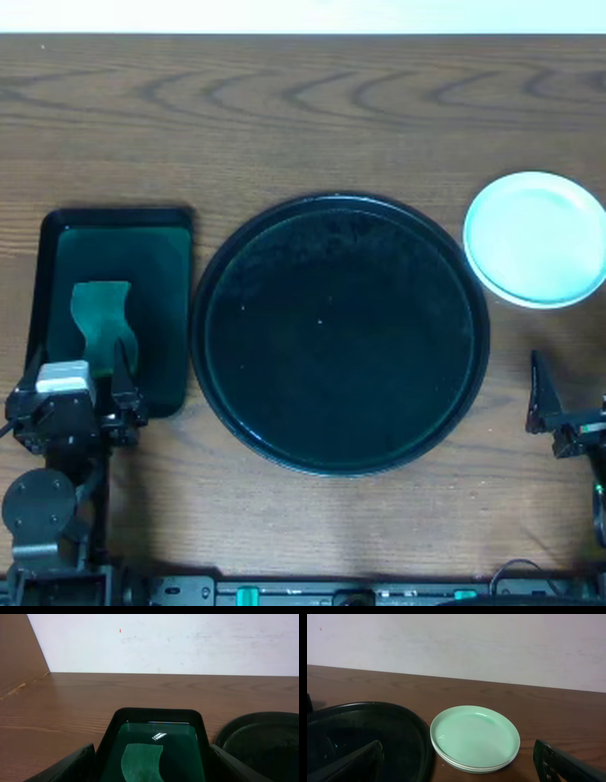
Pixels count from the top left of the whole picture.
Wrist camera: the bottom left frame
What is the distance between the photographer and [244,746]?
0.288 meters

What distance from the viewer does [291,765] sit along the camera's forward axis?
253 mm

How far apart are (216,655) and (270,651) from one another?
0.180m

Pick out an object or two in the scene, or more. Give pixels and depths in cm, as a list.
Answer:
- sponge [142, 761]: 24.1 cm

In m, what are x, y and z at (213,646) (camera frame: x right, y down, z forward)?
(0.222, -0.183, 0.528)

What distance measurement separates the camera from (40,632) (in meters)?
0.573

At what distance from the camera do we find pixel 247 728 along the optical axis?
1.069 feet

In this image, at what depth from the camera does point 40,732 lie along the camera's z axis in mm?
351

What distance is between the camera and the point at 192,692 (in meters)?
0.480

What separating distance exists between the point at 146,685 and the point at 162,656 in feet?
0.421

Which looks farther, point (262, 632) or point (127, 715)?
point (262, 632)

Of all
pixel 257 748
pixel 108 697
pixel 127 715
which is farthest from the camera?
pixel 108 697

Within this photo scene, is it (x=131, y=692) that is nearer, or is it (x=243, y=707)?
(x=243, y=707)

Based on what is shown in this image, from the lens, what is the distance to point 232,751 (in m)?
0.279

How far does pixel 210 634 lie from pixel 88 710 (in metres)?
0.461

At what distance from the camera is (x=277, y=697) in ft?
1.437

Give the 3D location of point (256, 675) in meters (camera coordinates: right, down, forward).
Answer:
(0.399, -0.084, 0.566)

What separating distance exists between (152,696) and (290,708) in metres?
0.366
